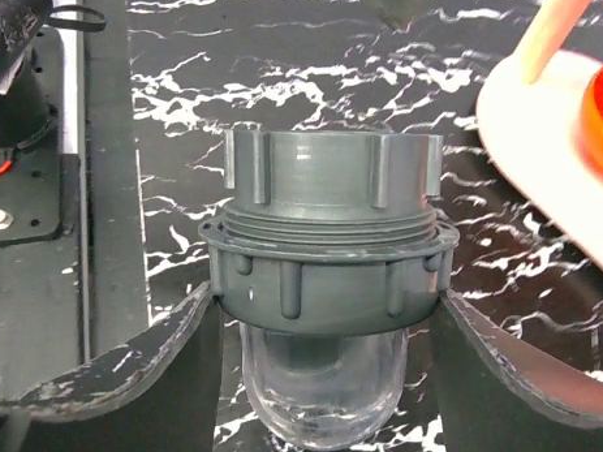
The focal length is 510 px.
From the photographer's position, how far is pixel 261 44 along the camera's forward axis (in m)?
0.474

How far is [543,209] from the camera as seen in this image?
400 millimetres

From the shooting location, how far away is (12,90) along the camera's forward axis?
0.342 metres

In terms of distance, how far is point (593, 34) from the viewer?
540 millimetres

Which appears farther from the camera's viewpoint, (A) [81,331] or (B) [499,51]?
(B) [499,51]

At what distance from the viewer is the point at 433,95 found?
1.531 feet

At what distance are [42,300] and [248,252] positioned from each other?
0.920ft

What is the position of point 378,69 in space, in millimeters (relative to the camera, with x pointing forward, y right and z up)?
(475, 72, 147)

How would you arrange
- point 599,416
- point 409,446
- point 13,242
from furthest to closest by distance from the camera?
point 13,242 > point 409,446 > point 599,416

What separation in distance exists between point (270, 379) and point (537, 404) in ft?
0.245

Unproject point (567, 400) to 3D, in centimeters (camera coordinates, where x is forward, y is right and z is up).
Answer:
(6.8, 3.7, -2.4)

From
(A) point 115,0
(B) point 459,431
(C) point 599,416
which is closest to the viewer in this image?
(C) point 599,416

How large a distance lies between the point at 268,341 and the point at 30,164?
0.320 m

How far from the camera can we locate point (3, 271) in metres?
0.347

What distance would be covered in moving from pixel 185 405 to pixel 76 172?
1.065 ft

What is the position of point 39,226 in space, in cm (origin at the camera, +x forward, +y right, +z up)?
(35.8, -17.7, 0.0)

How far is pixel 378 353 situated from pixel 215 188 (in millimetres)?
289

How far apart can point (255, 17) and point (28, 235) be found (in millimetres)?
283

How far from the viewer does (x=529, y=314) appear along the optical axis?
0.371 m

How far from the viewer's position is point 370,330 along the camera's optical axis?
0.370 feet

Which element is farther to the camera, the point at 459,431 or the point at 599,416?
the point at 459,431

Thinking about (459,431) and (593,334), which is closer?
(459,431)

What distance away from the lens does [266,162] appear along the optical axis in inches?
4.45
